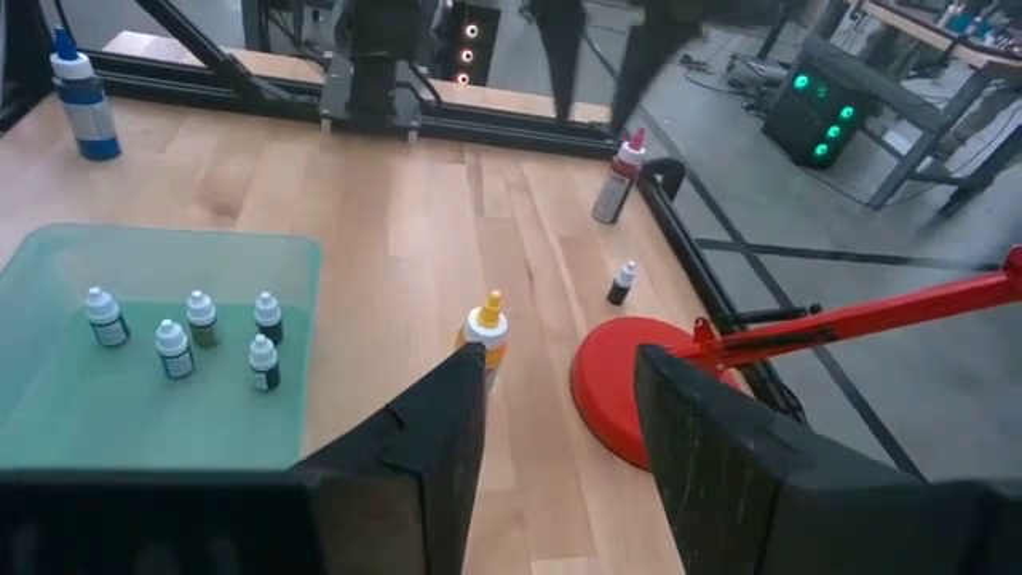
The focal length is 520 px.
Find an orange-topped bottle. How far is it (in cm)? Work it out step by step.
Pixel: (484, 329)
Opposite edges: (461, 328), (507, 346)
Size in pixels = √((507 - 461)² + (346 - 328)²) = 49 px
Actual size ≈ 3.3 cm
Distance from the camera = focal length · actual size / size in pixels = 520 · 3.3 / 49 = 35.0 cm
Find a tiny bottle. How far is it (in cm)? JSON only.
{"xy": [171, 337], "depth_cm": 34.4}
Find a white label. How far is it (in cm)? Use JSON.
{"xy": [90, 117], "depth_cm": 48.7}
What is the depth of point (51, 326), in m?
0.357
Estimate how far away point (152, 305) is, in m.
0.404
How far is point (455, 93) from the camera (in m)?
0.813
